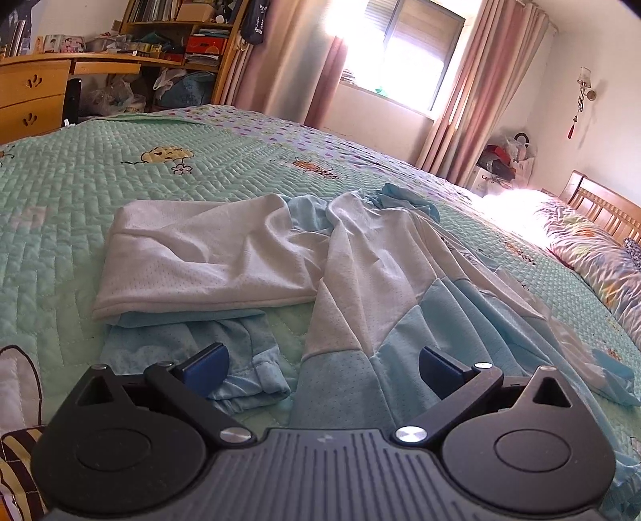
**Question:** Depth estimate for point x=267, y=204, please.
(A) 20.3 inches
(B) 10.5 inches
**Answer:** (B) 10.5 inches

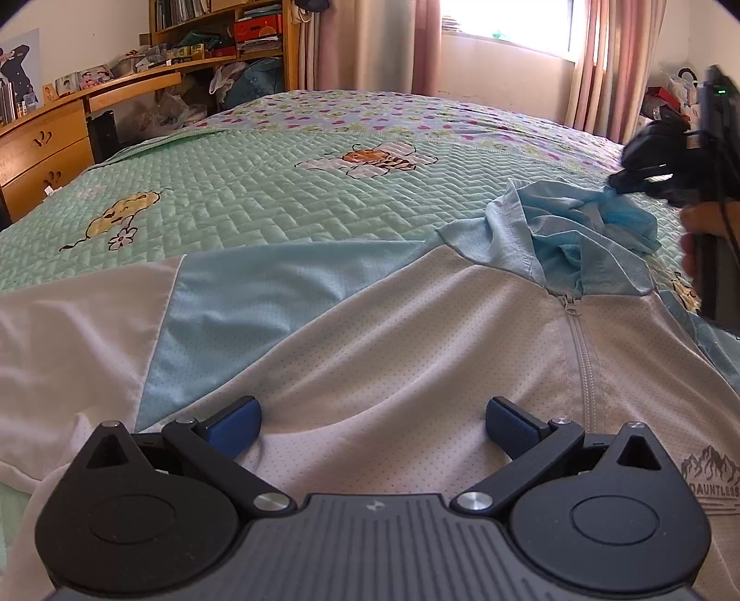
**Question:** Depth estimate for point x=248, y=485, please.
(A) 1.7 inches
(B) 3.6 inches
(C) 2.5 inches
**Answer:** (C) 2.5 inches

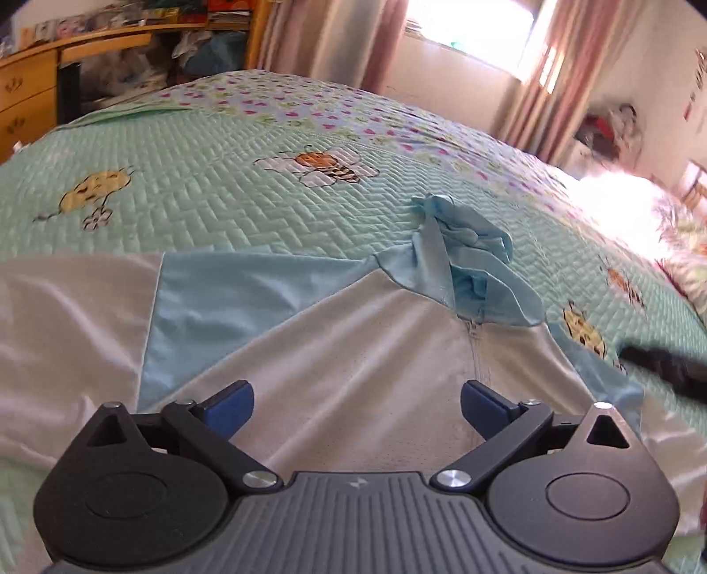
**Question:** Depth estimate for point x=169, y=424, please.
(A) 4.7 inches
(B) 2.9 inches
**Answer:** (B) 2.9 inches

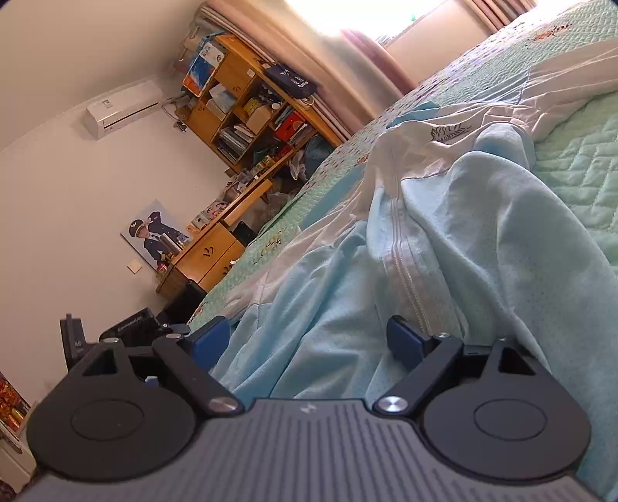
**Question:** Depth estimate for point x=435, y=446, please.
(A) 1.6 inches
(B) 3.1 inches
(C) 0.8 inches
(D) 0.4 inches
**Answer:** (A) 1.6 inches

